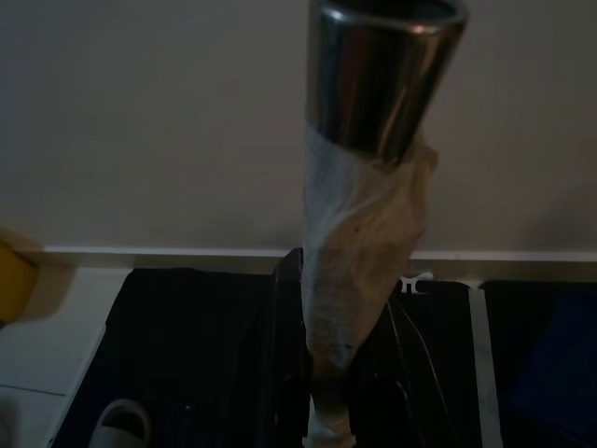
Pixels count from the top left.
Judging by eye, the spot at pixel (x=90, y=369) is 33.3 inches from the camera.
The photo places the spot at pixel (x=110, y=324) at a depth of 35.2 inches.
The camera is separated from the spot at pixel (x=45, y=345) by 35.6 inches.
Of the spot at pixel (x=470, y=432) and the spot at pixel (x=72, y=268), the one nearer the lens is the spot at pixel (x=470, y=432).
In this image, the depth of the spot at pixel (x=76, y=401) is roughly 32.1 inches.
Measured from the camera, the spot at pixel (x=73, y=353) is 34.6 inches away.
